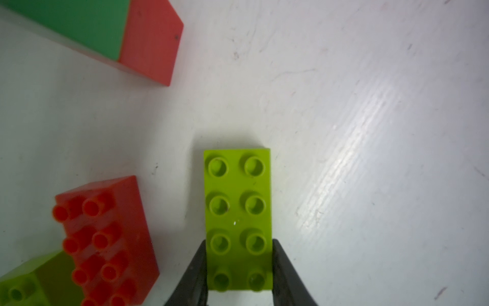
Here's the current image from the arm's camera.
After swapping the red brick near (105, 238) with the lime brick near (238, 206), is the red brick near (105, 238) on the right or left side of the lime brick near (238, 206), as seen by the camera?
right
Is it wrong to say that the red brick near (105, 238) sits right of the lime brick near (238, 206) from the camera's point of view?
yes
